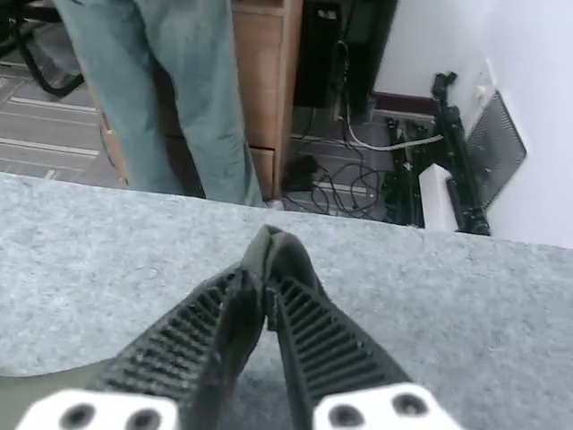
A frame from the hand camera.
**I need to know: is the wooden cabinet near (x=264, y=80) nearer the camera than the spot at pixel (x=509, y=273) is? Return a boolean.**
False

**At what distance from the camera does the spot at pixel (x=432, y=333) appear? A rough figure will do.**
11 inches

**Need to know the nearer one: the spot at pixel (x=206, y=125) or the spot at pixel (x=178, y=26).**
The spot at pixel (x=178, y=26)

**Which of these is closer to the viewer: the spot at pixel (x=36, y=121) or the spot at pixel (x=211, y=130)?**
The spot at pixel (x=211, y=130)

